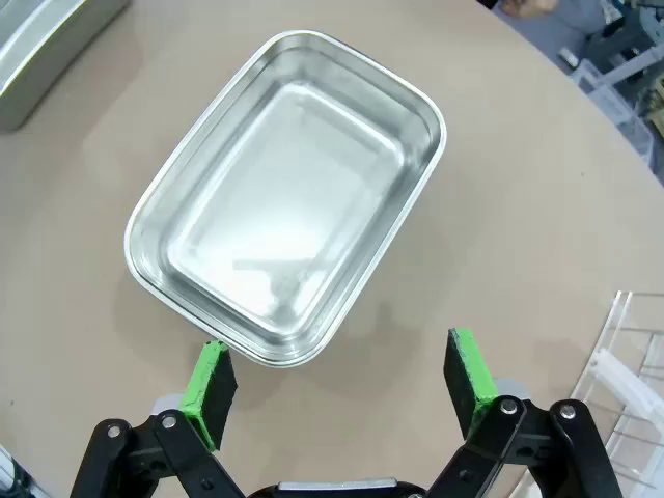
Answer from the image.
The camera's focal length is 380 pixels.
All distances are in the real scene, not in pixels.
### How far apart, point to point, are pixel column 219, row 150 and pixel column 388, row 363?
~191 millimeters

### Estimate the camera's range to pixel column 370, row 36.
~275 millimeters

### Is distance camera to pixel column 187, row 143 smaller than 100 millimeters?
No

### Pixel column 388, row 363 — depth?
~256 millimeters

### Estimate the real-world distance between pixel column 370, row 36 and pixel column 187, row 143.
~181 millimeters

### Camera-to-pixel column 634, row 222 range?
~302 millimeters

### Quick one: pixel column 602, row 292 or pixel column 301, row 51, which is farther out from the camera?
Pixel column 602, row 292

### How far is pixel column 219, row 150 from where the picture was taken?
~252 millimeters

